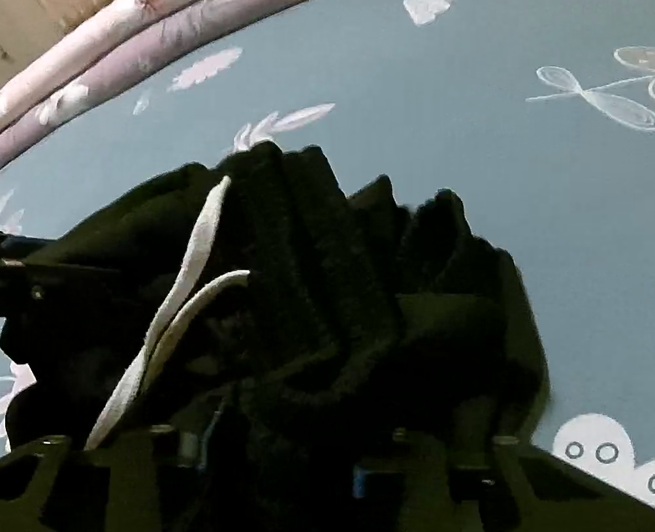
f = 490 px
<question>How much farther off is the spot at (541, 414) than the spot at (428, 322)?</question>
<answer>Around 26 millimetres</answer>
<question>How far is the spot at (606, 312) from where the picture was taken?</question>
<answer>Around 196 millimetres</answer>
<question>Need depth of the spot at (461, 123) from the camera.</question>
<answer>Around 343 millimetres</answer>
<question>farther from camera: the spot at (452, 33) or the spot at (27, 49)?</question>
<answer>The spot at (27, 49)</answer>
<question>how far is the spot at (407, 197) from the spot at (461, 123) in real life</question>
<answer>Around 87 millimetres</answer>
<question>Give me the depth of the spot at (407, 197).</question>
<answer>Around 308 millimetres</answer>
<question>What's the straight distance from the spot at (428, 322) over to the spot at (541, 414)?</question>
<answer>Around 73 millimetres</answer>
